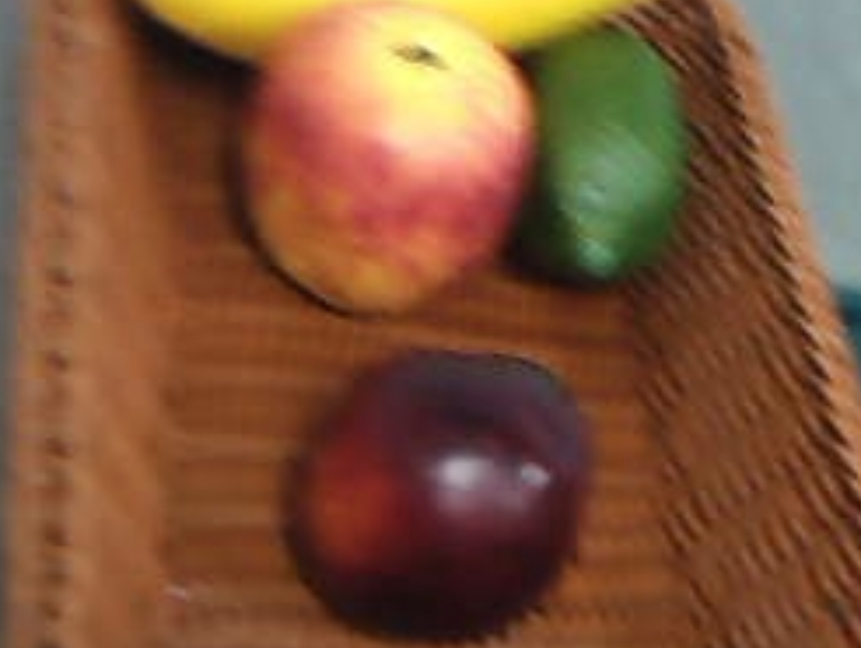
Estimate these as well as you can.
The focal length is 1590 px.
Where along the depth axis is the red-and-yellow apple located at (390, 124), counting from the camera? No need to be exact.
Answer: 37 centimetres.
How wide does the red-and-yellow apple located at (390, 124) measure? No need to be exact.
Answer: 7 centimetres.
